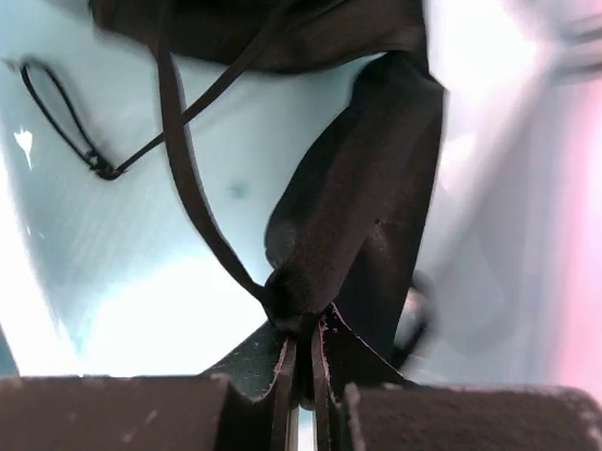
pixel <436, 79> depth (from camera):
22.6 centimeters
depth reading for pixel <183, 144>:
19.9 centimeters
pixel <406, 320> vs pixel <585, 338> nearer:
pixel <406, 320>
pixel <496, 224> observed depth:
27.6 centimeters
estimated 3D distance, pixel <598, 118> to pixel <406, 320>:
19.4 centimeters
